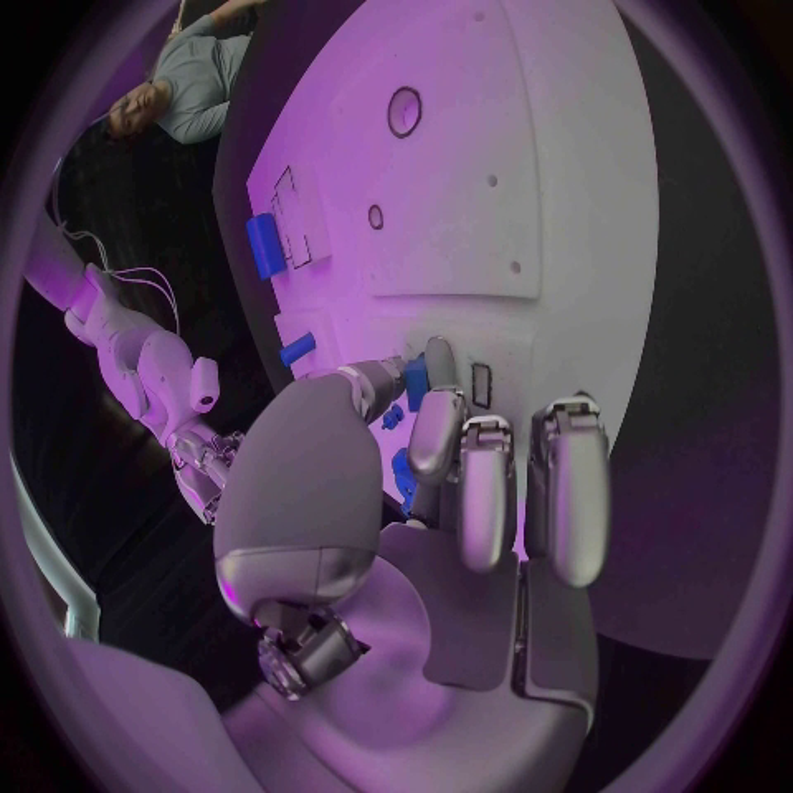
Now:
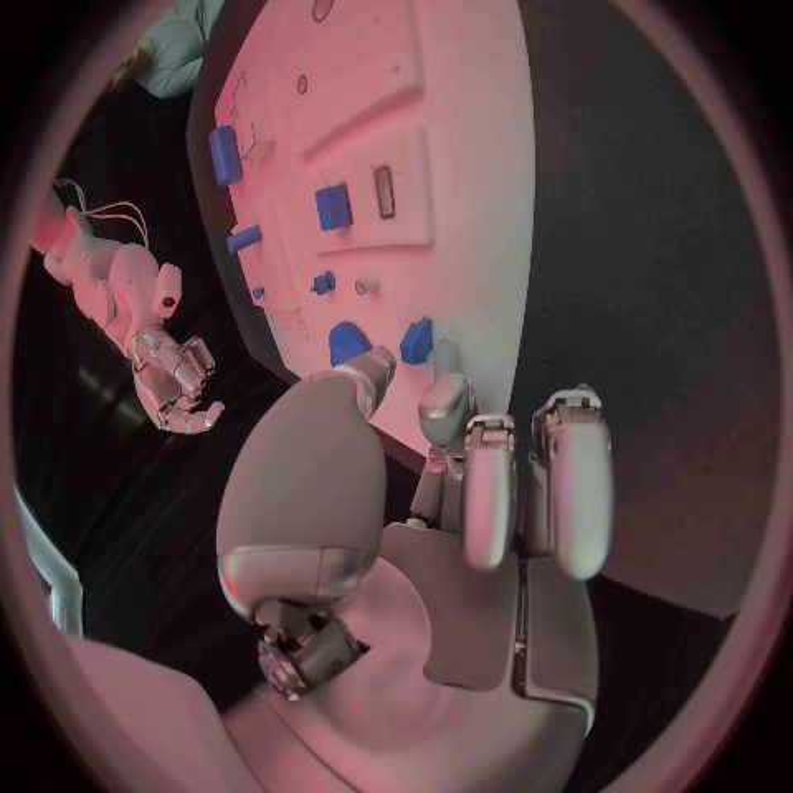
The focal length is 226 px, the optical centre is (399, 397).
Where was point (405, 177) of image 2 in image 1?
[506, 379]
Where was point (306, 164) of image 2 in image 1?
[376, 299]
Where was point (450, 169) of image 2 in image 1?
[551, 381]
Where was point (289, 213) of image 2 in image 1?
[351, 337]
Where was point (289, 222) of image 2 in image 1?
[351, 345]
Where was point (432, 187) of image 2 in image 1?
[529, 390]
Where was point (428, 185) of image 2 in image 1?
[527, 390]
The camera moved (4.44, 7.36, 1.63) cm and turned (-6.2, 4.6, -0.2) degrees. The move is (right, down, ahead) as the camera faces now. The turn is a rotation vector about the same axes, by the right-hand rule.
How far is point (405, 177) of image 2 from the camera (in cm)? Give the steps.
Same point in image 1: (506, 379)
Lens distortion: too large to triangulate
Depth by eye ≈ 9.8 cm
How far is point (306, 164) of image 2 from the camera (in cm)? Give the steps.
Same point in image 1: (376, 299)
Lens distortion: too large to triangulate
Depth by eye ≈ 13.2 cm
